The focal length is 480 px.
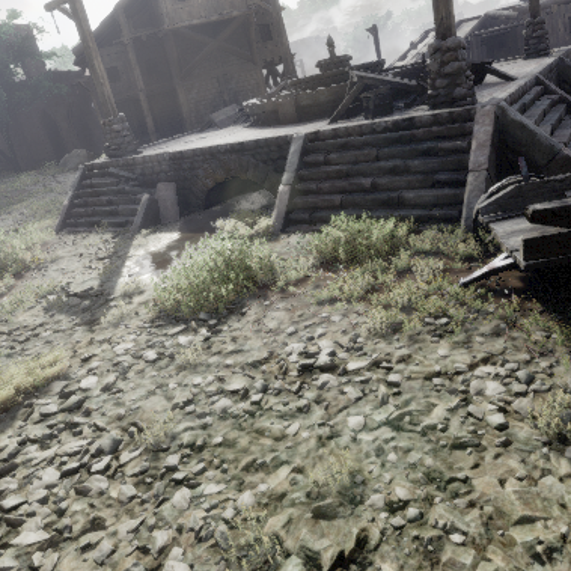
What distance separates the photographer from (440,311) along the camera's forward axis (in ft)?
17.3

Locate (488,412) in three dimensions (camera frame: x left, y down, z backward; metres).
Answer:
(-1.60, 0.98, -3.89)

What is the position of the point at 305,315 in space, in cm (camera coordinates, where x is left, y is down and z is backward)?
(-24, 36, -601)

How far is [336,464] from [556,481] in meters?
1.42

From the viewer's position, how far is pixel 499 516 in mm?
3095

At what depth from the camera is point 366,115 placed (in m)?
10.4

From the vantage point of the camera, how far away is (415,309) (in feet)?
18.3

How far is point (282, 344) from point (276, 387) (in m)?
0.83

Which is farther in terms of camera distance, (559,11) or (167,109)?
(167,109)

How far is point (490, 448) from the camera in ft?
11.7

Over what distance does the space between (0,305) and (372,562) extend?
809cm

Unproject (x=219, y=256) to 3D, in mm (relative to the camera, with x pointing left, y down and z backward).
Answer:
(1021, -458, -7370)

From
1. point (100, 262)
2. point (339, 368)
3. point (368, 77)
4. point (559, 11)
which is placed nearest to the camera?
point (339, 368)

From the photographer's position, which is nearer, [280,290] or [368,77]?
[280,290]

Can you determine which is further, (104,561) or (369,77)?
(369,77)

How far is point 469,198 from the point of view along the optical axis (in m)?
7.39

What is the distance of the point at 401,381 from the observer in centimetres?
443

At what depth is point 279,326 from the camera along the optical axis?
5.90m

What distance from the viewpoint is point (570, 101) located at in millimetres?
10145

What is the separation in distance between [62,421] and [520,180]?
19.9 feet

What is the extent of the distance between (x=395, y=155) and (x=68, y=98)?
3407cm

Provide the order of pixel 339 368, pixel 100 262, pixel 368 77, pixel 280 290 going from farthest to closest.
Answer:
pixel 368 77, pixel 100 262, pixel 280 290, pixel 339 368

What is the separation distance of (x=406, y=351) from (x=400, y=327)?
0.47 m
